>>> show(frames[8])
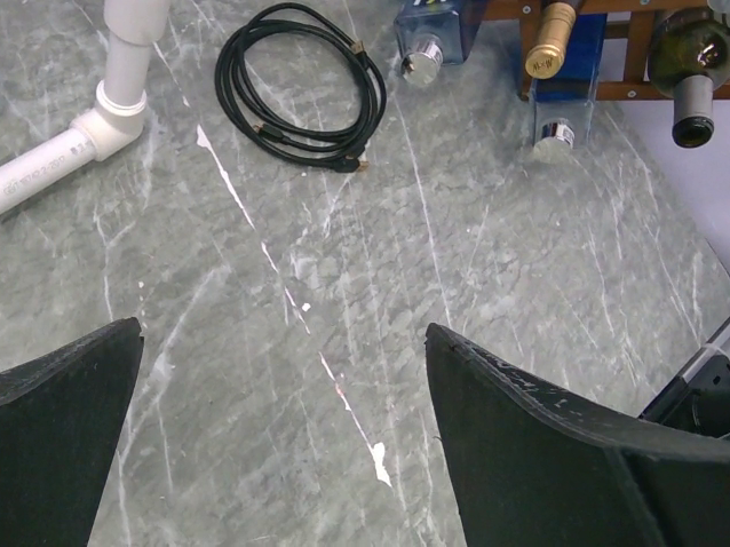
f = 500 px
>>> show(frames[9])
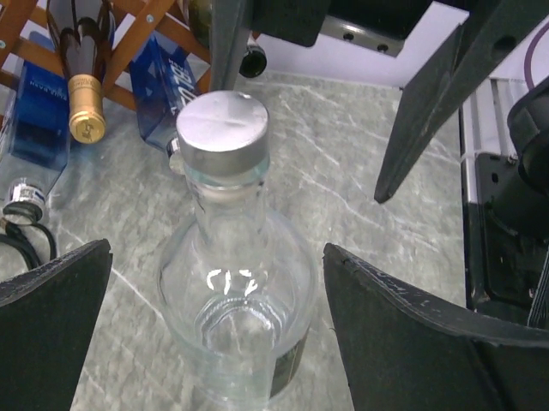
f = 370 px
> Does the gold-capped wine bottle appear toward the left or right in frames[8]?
Right.
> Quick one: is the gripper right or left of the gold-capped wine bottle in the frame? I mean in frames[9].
Right.
